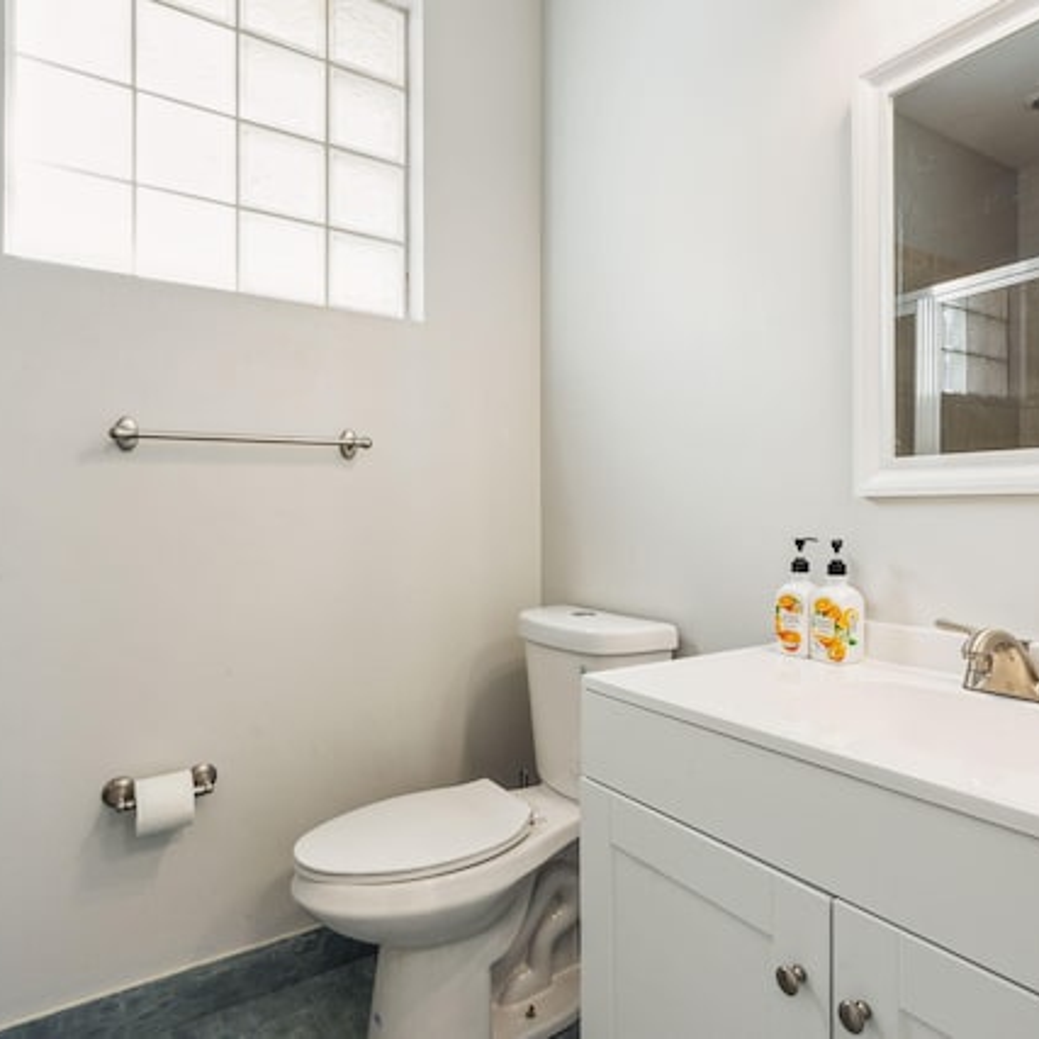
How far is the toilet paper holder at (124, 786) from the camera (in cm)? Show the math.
Edge pixels: (101, 798), (217, 779)
Real span ≈ 23.1 cm
Span in the image = √((217 − 101)² + (798 − 779)²) = 118 px
Focal length ≈ 720 px
Depth = focal length × real span ÷ span in the image = 720 × 23.1 ÷ 118 = 140.9 cm
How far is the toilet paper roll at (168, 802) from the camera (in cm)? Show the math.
Edge pixels: (164, 773), (164, 831)
Real span ≈ 11.5 cm
Span in the image = 831 − 773 = 58 px
Depth = focal length × real span ÷ span in the image = 720 × 11.5 ÷ 58 = 142.8 cm
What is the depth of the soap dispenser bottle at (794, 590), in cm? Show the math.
Edge pixels: (797, 536), (790, 656)
Real span ≈ 20.7 cm
Span in the image = √((797 − 790)² + (656 − 536)²) = 120 px
Depth = focal length × real span ÷ span in the image = 720 × 20.7 ÷ 120 = 124.2 cm
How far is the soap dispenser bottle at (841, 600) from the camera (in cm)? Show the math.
Edge pixels: (838, 537), (837, 663)
Real span ≈ 20.8 cm
Span in the image = √((838 − 837)² + (663 − 537)²) = 126 px
Depth = focal length × real span ÷ span in the image = 720 × 20.8 ÷ 126 = 118.9 cm
